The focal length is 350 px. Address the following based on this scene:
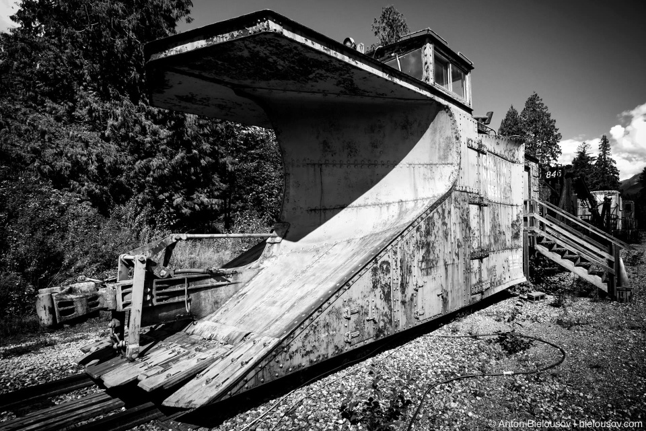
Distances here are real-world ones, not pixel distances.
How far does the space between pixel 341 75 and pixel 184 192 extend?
1233 cm

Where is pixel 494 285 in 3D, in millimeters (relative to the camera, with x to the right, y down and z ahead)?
(3729, 1516, 7672)

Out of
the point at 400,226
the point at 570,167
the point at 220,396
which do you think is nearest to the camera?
the point at 220,396

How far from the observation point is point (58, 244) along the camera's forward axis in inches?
406

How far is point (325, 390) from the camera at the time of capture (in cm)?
423

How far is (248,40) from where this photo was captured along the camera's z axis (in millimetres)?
3902

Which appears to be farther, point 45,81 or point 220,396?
point 45,81

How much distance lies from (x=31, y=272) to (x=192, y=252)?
690cm

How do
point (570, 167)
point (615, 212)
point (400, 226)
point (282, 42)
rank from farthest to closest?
point (615, 212) → point (570, 167) → point (400, 226) → point (282, 42)

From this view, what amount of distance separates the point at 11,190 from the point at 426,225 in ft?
38.7

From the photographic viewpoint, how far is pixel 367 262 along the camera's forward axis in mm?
4621

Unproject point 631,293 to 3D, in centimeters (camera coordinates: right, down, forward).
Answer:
(731, 184, 835)

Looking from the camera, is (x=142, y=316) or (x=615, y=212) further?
(x=615, y=212)

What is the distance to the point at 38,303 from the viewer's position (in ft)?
12.6

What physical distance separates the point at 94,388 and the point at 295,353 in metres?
2.96

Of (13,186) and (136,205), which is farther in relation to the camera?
(136,205)

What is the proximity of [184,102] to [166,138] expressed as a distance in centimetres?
952

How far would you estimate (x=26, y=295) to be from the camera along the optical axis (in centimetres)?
919

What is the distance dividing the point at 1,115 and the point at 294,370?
16.7 metres

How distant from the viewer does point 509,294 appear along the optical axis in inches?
375

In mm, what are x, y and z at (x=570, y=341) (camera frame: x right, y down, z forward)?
(4011, 2046, 5715)

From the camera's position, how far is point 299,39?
156 inches

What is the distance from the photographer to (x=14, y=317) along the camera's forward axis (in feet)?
27.9
